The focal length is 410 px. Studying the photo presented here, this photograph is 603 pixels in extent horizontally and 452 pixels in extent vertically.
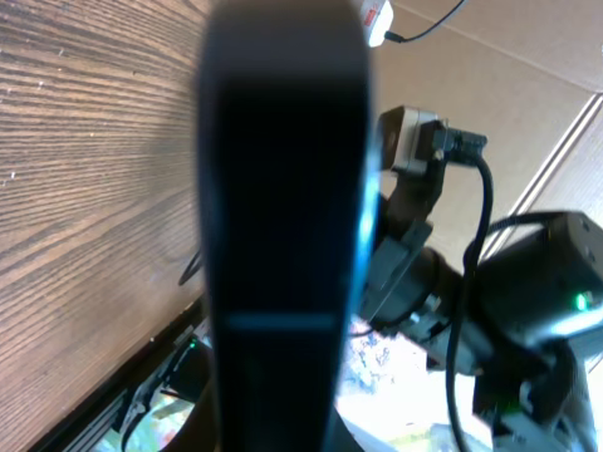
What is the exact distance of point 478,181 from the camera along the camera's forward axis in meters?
0.901

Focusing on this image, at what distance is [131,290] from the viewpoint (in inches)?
12.48

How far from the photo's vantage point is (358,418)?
113.0 cm

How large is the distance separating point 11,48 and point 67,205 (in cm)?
8.4

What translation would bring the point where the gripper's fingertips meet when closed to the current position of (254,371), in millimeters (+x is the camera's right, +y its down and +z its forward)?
(2, -16, -44)

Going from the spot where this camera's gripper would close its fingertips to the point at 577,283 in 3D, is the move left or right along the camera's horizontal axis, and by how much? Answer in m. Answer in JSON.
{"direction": "right", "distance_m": 0.148}

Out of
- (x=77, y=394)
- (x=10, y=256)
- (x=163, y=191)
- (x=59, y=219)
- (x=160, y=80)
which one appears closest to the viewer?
(x=10, y=256)

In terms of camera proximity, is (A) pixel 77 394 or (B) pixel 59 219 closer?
(B) pixel 59 219

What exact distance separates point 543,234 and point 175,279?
321 mm

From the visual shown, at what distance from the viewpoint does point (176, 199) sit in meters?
0.315

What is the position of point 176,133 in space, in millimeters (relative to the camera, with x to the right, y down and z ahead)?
(-82, -60, 262)

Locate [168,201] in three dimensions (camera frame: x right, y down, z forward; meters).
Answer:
(-0.100, -0.018, 0.302)

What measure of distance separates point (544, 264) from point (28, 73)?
25.4 cm

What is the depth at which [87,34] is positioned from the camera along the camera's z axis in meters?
0.153

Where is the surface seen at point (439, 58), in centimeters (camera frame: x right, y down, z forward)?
(28.4, -34.8, 86.7)

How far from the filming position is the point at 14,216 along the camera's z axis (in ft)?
0.533

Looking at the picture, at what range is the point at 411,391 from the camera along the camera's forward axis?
1.074 metres

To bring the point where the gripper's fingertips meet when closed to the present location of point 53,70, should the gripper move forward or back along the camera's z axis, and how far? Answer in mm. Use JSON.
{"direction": "forward", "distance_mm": 52}

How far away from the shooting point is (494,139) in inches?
34.58

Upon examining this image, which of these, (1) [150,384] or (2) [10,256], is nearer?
(2) [10,256]

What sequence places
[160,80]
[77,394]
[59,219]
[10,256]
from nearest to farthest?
[10,256] → [59,219] → [160,80] → [77,394]

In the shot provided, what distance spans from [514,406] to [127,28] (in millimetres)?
300

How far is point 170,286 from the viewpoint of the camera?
40.7 cm

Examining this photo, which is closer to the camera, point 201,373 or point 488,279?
point 488,279

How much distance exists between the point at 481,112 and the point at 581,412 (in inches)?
28.84

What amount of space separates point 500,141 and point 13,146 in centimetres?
90.8

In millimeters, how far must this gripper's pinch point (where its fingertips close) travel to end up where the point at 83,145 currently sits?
146
